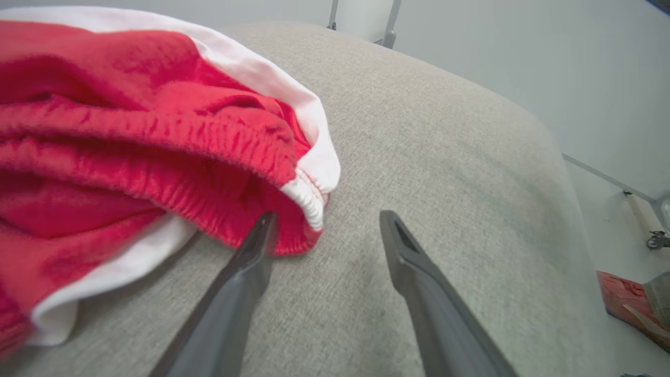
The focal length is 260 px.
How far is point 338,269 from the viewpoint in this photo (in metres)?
0.119

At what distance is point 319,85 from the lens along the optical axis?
0.259m

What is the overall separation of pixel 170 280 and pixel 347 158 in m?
0.124

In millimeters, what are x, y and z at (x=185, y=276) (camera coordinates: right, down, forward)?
(-57, 30, 97)

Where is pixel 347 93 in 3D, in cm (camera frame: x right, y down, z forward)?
(1.3, -10.7, 25.8)

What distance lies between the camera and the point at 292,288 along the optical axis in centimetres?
10.6

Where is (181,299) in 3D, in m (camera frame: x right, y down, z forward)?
(-0.055, 0.036, 0.090)

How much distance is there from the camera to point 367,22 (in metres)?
1.154

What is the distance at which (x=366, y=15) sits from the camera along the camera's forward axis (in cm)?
112.2

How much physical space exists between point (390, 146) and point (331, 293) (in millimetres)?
130

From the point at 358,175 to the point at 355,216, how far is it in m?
0.036

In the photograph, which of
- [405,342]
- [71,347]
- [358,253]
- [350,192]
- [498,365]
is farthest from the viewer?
[350,192]

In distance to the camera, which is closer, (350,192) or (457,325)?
(457,325)

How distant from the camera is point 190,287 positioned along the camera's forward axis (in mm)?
94

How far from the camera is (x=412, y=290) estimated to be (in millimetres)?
74

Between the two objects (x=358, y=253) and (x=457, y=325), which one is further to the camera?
(x=358, y=253)

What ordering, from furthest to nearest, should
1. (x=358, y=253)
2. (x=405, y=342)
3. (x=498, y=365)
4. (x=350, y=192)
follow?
(x=350, y=192), (x=358, y=253), (x=405, y=342), (x=498, y=365)

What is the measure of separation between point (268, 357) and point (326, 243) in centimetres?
5.5

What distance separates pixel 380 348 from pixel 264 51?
0.330 m

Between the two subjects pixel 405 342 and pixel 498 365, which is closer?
pixel 498 365

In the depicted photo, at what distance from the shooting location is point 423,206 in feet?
0.522

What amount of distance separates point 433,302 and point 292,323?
0.185 feet

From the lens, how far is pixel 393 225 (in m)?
0.095
